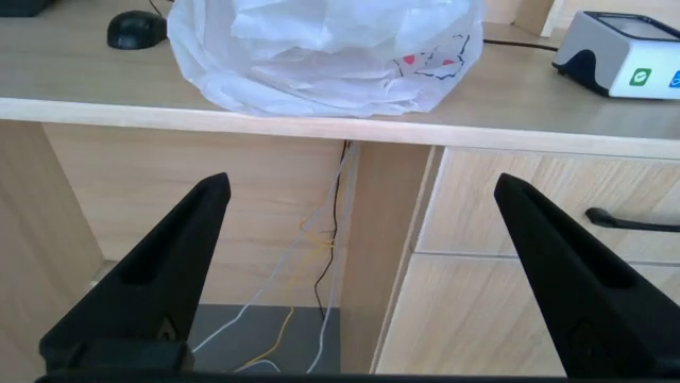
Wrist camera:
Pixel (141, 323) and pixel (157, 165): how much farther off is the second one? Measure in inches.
About 29.1 inches.
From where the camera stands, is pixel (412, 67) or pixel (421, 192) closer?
I'd say pixel (412, 67).
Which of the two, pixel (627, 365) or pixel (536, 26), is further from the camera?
I'd go with pixel (536, 26).
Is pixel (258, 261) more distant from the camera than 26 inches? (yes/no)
yes
